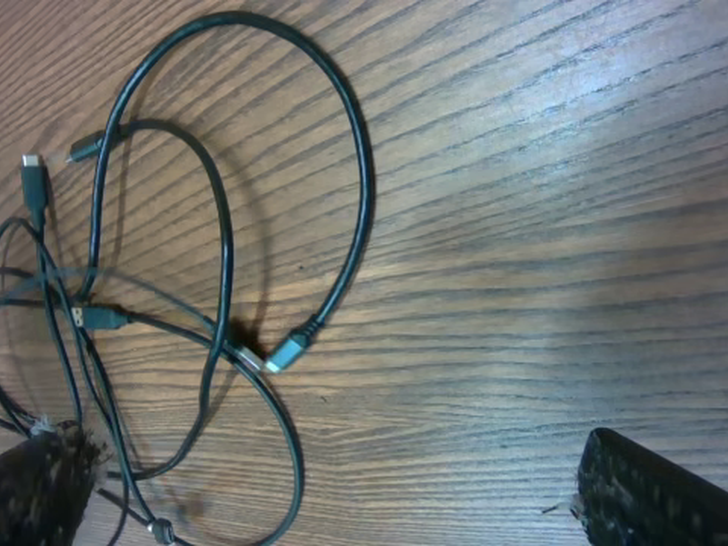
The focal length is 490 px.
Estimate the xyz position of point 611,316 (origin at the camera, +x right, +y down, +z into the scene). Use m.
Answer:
(0.083, 0.014, 0.167)

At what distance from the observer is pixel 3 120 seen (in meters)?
0.288

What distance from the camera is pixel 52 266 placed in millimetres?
291

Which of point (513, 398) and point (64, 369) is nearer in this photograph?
point (513, 398)

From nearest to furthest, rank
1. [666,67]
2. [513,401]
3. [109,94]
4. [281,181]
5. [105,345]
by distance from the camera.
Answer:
[666,67]
[513,401]
[281,181]
[109,94]
[105,345]

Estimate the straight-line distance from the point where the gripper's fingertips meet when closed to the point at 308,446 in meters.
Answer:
0.159

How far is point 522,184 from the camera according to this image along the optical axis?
169 mm

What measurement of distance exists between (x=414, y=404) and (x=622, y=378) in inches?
3.14

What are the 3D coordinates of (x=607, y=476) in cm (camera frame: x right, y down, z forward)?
(4.3, 3.6, 8.8)

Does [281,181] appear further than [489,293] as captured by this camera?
Yes

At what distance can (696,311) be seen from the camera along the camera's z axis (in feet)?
0.513

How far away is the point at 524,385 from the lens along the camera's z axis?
0.612 ft

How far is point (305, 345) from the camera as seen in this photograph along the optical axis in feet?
0.725

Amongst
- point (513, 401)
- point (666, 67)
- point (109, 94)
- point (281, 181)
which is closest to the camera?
point (666, 67)

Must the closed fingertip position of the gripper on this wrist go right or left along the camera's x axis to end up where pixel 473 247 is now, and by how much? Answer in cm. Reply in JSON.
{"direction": "right", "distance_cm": 4.4}

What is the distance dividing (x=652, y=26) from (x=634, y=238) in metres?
0.062

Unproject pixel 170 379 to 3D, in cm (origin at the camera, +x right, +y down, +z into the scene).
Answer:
(-11.1, 6.1, 27.7)

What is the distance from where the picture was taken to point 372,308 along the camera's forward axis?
0.207m

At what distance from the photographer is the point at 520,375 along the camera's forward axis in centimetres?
18.6

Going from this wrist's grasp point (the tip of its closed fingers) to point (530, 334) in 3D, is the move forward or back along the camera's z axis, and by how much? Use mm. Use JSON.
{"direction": "forward", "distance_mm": 86}

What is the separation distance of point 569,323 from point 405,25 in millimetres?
119

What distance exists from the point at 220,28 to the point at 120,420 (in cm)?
24.4

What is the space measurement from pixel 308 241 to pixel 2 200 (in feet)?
0.772

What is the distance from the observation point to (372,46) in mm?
180

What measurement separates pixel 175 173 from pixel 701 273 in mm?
218

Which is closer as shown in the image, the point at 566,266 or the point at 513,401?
the point at 566,266

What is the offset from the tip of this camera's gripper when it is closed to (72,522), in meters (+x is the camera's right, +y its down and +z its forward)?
(-0.046, 0.009, -0.012)
